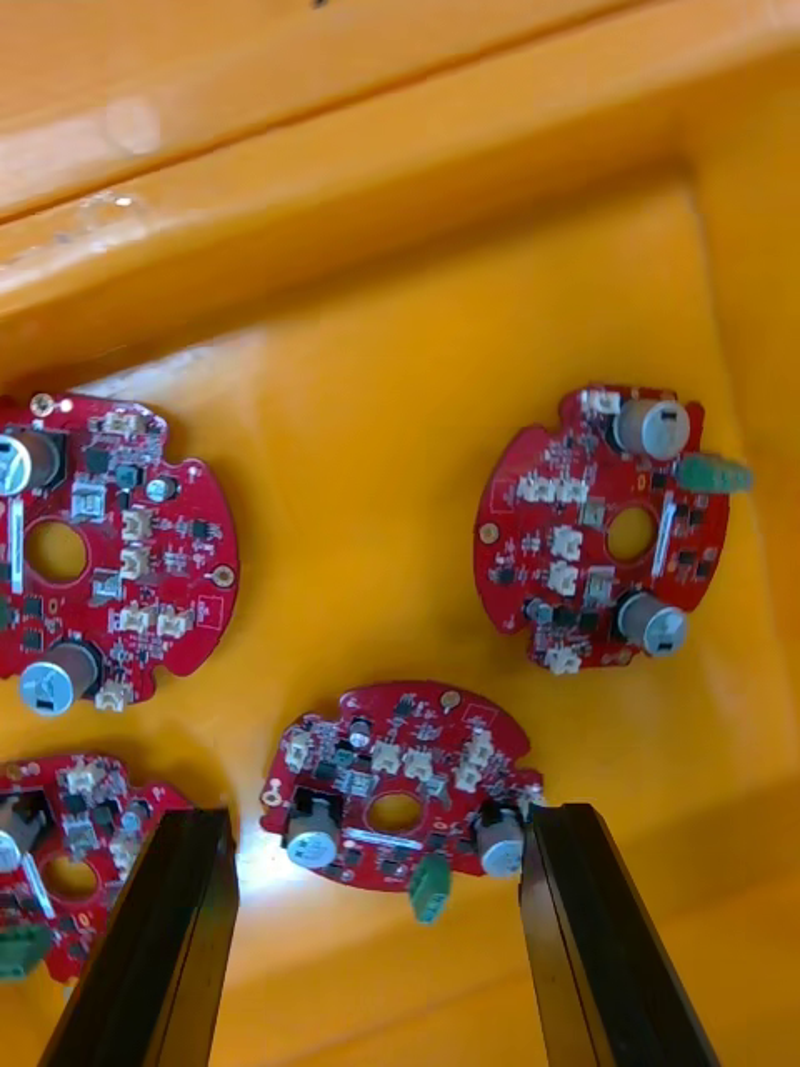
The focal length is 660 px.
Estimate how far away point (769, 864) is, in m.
0.256
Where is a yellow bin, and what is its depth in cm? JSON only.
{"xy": [350, 272], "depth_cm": 18.7}
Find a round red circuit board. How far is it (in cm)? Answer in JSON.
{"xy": [429, 742], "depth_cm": 21.1}
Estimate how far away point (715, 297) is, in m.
0.200
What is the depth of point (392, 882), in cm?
23.4
